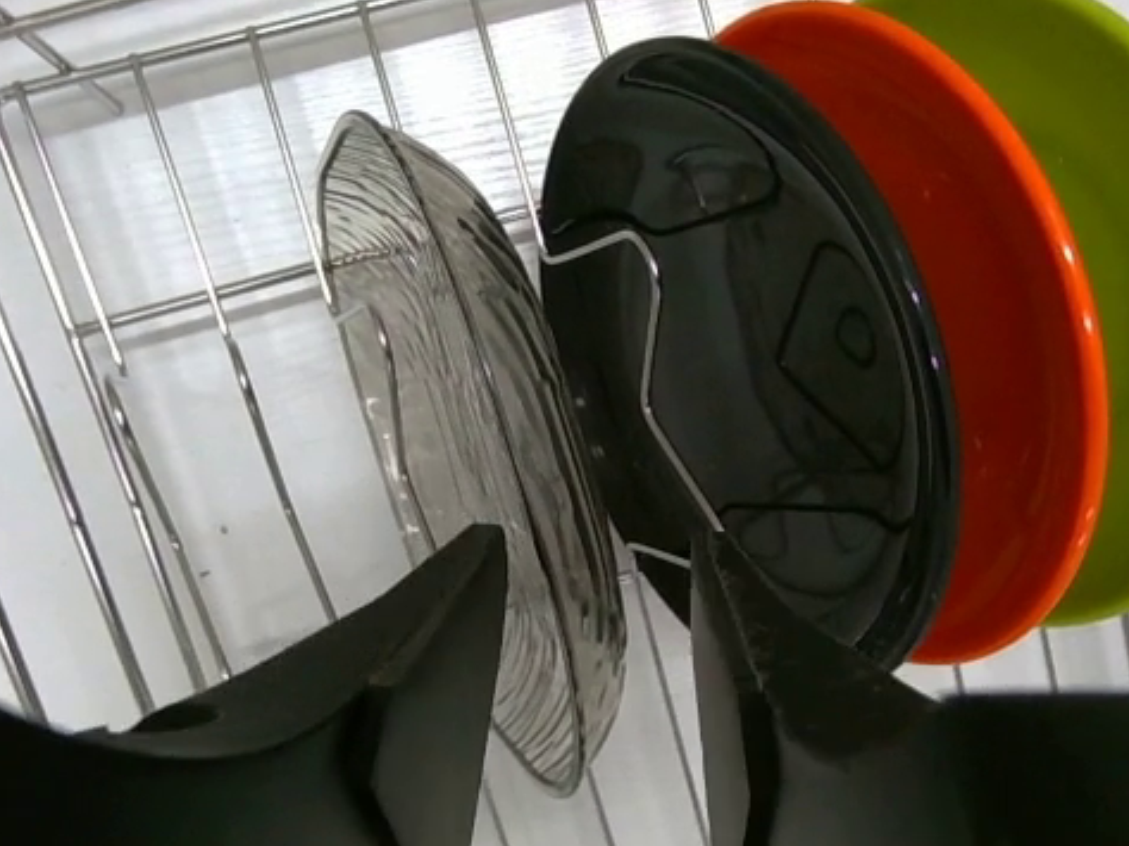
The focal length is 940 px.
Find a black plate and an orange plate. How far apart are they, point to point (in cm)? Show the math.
Black plate: at (801, 394), depth ≈ 18.2 cm
Orange plate: at (982, 220), depth ≈ 16.1 cm
Offset in the image plane ≈ 4.0 cm
Depth offset = 18.2 − 16.1 = 2.1 cm
Straight-line distance = √(offset in the image plane² + depth offset²) = √(4.0² + 2.1²) = 4.5 cm
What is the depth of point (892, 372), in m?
0.159
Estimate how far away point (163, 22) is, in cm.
26.2
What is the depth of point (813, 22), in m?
0.181
